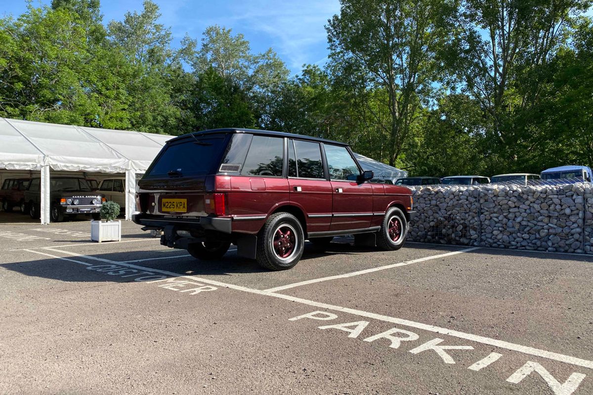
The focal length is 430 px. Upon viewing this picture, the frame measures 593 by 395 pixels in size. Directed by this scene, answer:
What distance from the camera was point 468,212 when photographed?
33.3 feet

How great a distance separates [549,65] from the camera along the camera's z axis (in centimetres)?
2534

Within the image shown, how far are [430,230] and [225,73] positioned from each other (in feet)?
146

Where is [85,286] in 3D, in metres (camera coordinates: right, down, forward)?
(-2.74, 1.16, 5.52)

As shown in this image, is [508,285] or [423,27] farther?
[423,27]

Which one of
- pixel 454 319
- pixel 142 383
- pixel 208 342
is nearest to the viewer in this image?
pixel 142 383

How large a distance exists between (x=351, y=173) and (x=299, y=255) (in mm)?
2022

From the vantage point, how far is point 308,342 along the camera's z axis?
352 cm

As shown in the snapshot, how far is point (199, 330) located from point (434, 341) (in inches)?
80.3

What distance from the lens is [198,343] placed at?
351 centimetres

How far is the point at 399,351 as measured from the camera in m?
3.31

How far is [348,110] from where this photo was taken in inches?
1444

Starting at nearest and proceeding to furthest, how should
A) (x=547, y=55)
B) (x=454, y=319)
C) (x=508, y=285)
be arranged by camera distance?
(x=454, y=319) → (x=508, y=285) → (x=547, y=55)

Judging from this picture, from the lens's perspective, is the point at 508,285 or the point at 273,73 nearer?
the point at 508,285

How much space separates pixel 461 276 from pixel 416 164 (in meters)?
27.4

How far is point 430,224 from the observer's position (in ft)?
34.8

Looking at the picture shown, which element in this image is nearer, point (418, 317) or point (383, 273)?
point (418, 317)

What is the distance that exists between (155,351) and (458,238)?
27.9 ft

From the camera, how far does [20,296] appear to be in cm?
502

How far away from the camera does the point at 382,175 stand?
68.3 ft

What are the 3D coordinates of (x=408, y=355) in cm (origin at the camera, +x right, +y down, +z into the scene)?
(85, 120, 324)

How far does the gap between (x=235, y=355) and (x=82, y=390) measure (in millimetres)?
1050

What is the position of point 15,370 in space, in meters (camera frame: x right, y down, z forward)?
(-1.97, 1.22, 2.98)
